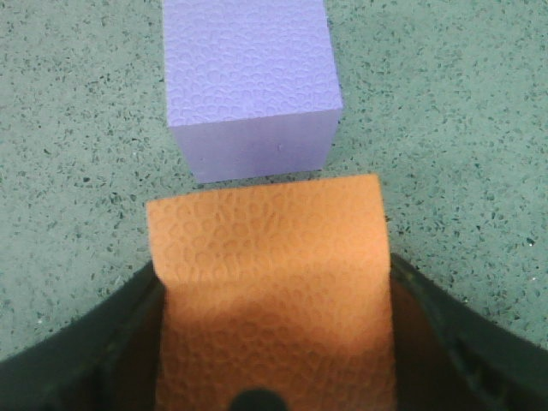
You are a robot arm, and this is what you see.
d(pixel (355, 205), pixel (402, 238)) (cm) = 10
d(pixel (188, 222), pixel (428, 330)) (cm) = 6
d(pixel (448, 265), pixel (377, 294)) (cm) = 10
viewer distance to pixel (448, 265) (cm) = 19
pixel (188, 222) camera depth (cm) = 10
measured depth of pixel (402, 238) (cm) = 19
